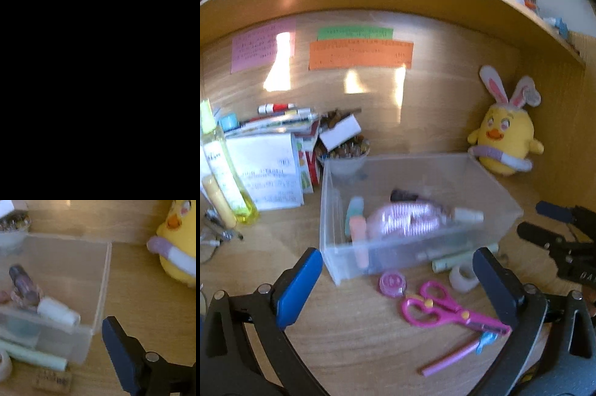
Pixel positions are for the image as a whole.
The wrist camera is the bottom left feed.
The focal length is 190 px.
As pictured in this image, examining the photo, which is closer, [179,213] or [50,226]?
[179,213]

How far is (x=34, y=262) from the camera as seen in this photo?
300 millimetres

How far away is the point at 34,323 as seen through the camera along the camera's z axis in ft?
0.51

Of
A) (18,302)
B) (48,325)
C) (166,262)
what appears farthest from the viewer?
(166,262)

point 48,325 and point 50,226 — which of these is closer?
point 48,325

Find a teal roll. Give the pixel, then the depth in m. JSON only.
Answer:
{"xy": [22, 328], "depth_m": 0.170}

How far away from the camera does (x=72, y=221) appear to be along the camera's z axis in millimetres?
391

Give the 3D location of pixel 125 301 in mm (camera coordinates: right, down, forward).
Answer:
(41, 6, 282)

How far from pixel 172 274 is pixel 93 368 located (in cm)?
20.5

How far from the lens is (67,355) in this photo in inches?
7.58

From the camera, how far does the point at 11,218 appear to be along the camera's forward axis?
1.100 feet

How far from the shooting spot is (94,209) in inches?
14.59

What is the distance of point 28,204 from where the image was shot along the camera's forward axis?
365 mm

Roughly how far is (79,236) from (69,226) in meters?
0.03

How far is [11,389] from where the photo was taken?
0.549ft

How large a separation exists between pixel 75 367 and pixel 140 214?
1.076ft

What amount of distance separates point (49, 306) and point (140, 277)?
18.0cm

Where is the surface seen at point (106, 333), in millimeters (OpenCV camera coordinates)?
(5, 21, 111)
